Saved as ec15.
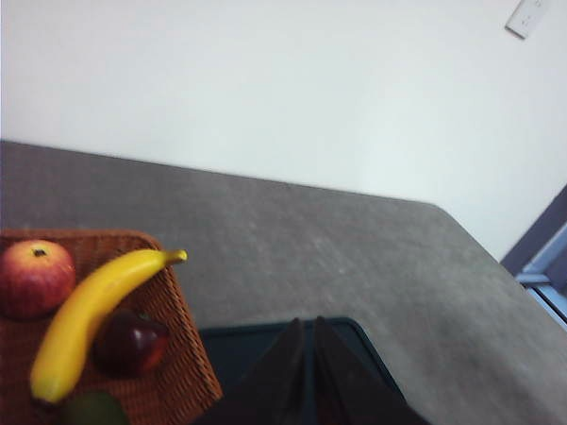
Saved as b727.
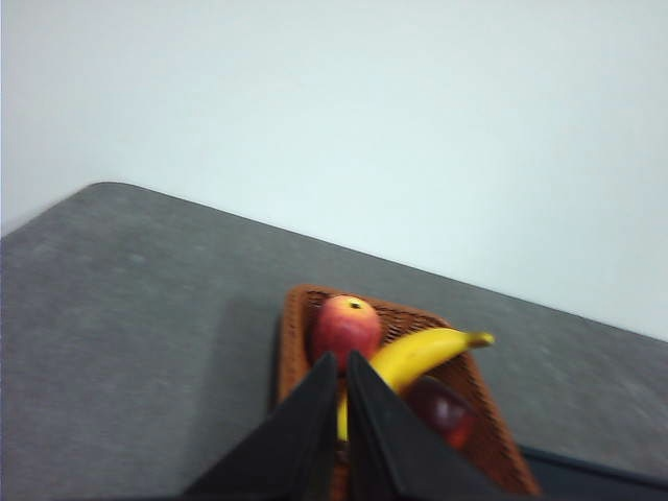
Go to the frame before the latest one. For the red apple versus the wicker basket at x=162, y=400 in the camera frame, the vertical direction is up.
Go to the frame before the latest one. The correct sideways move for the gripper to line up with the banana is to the left.
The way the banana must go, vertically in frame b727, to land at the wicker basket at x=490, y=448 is down.
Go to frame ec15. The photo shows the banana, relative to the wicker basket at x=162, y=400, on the left.
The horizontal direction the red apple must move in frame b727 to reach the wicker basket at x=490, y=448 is right.
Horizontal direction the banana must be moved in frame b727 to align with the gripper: left.
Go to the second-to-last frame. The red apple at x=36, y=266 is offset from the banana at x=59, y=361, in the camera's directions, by 36 mm to the left, 80 mm up and 24 mm forward.
